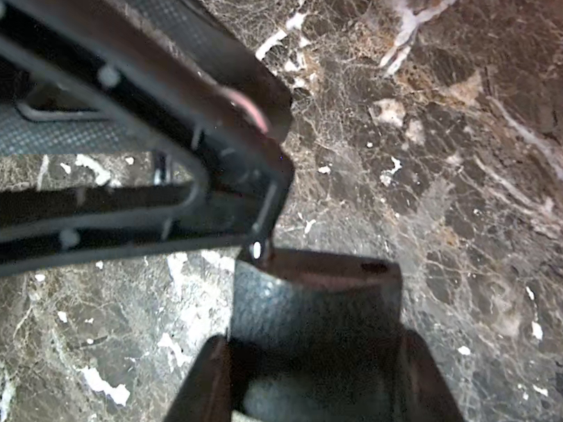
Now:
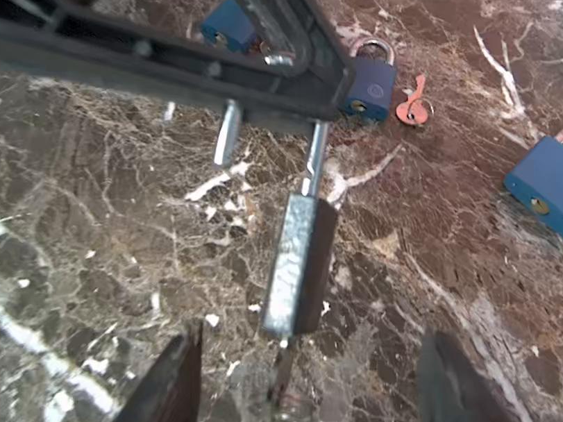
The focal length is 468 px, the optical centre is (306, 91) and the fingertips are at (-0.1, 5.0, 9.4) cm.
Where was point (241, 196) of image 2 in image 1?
[300, 53]
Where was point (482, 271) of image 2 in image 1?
out of view
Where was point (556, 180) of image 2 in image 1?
out of view
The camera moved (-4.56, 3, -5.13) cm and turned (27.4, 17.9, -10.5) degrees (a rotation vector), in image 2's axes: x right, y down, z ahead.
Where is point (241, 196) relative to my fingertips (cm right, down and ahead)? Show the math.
Match in image 1: (300, 53)
Lens distortion: small
Without the rotation = (300, 53) rotated by (-27.4, -17.9, 10.5) degrees = (124, 277)
Disparity in x = 124 - 241 = -117 px
Pixels from centre = 124 - 306 = -182 px
Depth = (focal length × move right - pixels from centre × move ahead) / disparity = (468 × (-4.56) - (-182) × (-5.13)) / (-117) = (-2134.08 - 933.66) / (-117) = -3067.74 / (-117) = 26.2 cm
Right of the camera ≈ -3.6 cm
Down from the camera ≈ 5.5 cm
Offset = (right, down, depth) - fingertips = (-3.6, 5.5, 26.2) - (-0.1, 5.0, 9.4) = (-3.5, 0.5, 16.8) cm
Would the fingertips close on that exact spot? no
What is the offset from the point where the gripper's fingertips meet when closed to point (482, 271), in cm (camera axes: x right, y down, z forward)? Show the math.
Match in image 1: out of view, so can't triangulate
Depth by eye ≈ 23.9 cm
Right of the camera ≈ 9.0 cm
Down from the camera ≈ 8.6 cm
Offset = (right, down, depth) - fingertips = (9.0, 8.6, 23.9) - (-0.1, 5.0, 9.4) = (9.1, 3.6, 14.5) cm
Would the fingertips close on that exact spot? no
